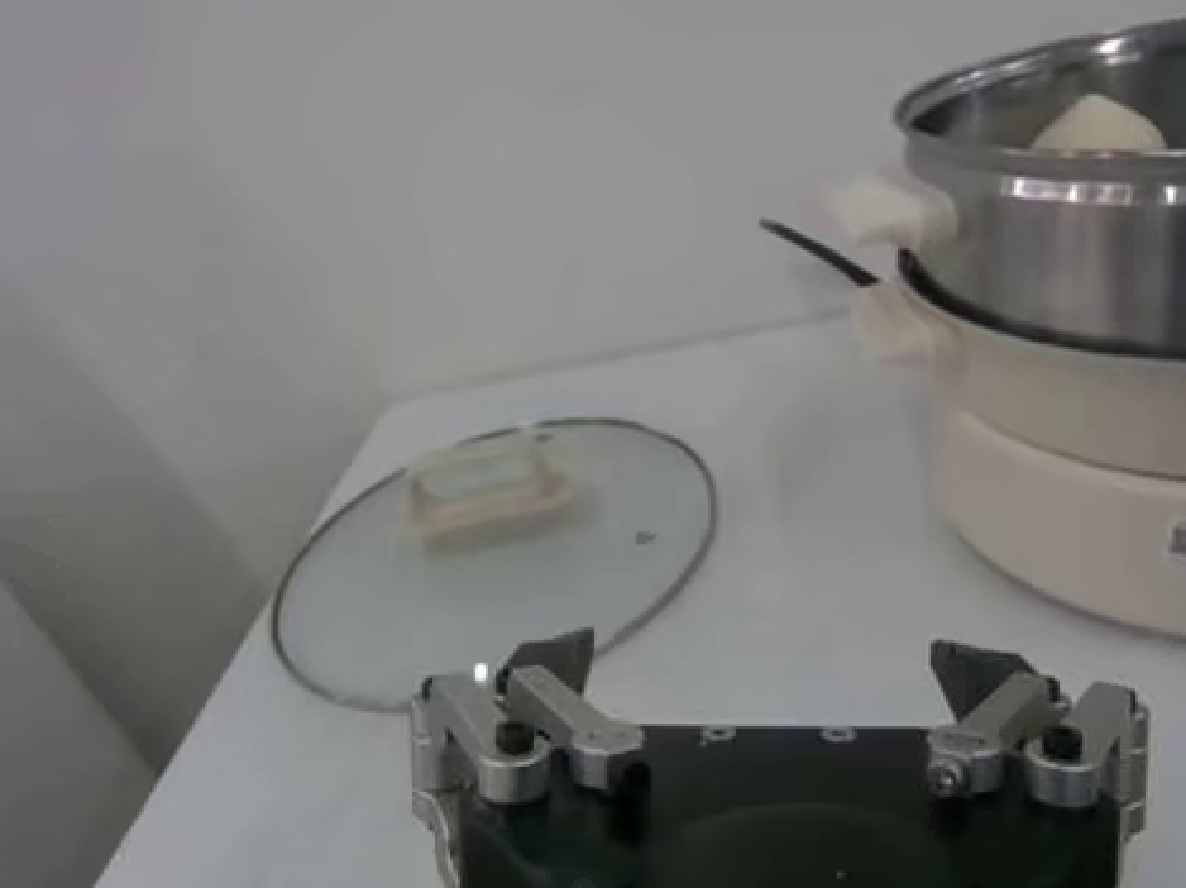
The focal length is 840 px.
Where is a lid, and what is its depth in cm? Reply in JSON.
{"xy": [532, 537], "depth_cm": 51.5}
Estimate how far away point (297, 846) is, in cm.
35.6
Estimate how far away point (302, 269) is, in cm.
67.7
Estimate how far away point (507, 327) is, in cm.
71.6
